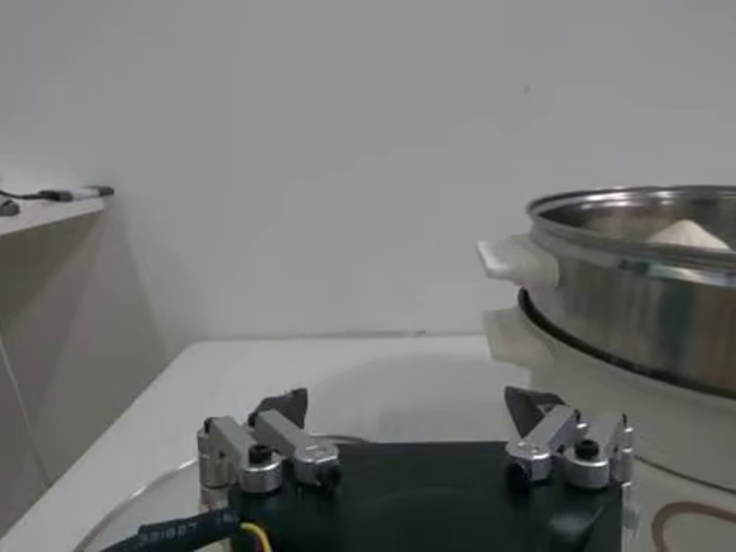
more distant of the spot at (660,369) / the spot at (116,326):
spot at (116,326)
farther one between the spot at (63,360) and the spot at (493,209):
spot at (63,360)
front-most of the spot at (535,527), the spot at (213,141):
spot at (535,527)
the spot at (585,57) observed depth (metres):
0.59
